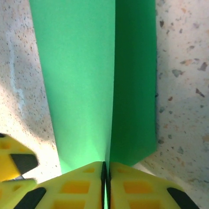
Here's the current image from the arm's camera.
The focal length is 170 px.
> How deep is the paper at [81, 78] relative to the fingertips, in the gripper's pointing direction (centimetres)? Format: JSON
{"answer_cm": 4}
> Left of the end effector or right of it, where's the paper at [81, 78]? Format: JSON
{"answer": "left"}
